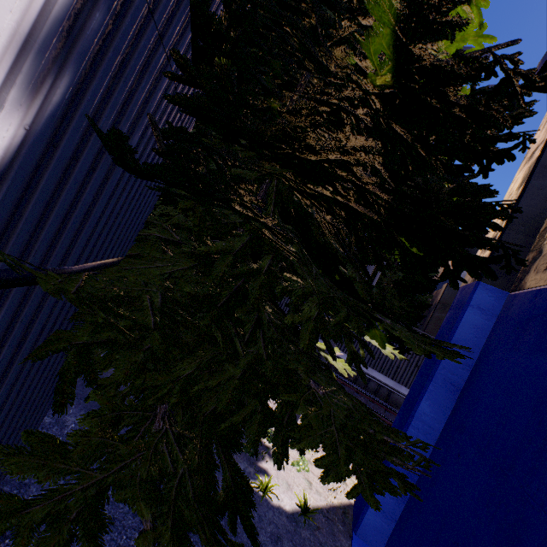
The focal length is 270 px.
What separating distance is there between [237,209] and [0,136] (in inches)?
48.7

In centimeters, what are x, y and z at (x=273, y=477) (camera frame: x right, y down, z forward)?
(-1, 396, 531)

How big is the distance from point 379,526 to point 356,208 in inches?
220

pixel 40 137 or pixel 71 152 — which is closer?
pixel 40 137

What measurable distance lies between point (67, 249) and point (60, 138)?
0.81 metres

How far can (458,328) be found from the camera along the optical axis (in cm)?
489

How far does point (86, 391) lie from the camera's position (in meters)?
5.12

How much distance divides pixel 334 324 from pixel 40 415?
373 centimetres

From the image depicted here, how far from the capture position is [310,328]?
291 cm

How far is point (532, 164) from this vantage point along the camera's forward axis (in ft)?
16.8

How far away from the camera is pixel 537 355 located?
3.27 metres

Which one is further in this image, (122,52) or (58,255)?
(58,255)

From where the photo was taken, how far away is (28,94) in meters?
1.17

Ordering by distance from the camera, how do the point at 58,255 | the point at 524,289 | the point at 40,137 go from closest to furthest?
the point at 40,137, the point at 58,255, the point at 524,289

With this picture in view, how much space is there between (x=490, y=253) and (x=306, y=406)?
4666 mm

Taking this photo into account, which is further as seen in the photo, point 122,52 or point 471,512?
point 471,512

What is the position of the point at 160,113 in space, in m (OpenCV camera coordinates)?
(-0.94, -1.33, 2.27)

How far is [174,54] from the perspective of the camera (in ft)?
5.05

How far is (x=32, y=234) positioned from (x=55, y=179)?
0.34m

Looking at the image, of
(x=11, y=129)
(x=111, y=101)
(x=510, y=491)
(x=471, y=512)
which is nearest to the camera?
(x=11, y=129)

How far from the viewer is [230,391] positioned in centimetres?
240

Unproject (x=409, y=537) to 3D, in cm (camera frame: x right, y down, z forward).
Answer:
(202, 391, 406)

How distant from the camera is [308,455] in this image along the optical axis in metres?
6.60
